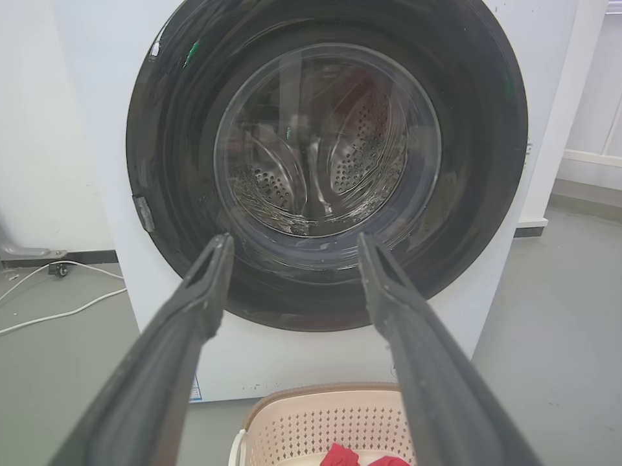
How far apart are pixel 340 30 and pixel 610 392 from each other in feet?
2.924

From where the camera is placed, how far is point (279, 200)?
0.492 meters

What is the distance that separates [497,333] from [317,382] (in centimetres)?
51.1

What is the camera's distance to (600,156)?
1548 millimetres

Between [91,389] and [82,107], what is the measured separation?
1.951 ft

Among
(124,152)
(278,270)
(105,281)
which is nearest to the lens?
(124,152)

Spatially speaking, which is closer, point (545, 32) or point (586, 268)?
point (545, 32)

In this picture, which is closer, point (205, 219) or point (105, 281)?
point (205, 219)

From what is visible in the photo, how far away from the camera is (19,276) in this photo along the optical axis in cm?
103.3

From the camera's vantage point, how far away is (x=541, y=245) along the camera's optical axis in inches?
47.11

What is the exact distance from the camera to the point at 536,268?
1066 mm

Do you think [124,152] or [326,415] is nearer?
[124,152]

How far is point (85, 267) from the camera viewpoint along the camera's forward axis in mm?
1076

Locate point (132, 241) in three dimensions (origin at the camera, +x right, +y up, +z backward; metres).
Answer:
(-0.251, -0.012, -0.436)

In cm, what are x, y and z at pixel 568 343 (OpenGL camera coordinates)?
(64.0, -27.6, -79.0)

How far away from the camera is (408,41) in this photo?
1.128ft

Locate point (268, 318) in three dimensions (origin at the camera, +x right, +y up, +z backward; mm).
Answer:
(-65, -129, -479)

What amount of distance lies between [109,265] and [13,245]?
319mm

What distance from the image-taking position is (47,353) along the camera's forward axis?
2.481 feet

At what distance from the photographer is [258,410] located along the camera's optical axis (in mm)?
477

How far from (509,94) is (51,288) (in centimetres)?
127.2

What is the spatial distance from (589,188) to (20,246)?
2.449 meters

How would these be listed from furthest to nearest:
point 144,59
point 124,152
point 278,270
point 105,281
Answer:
point 105,281, point 278,270, point 124,152, point 144,59
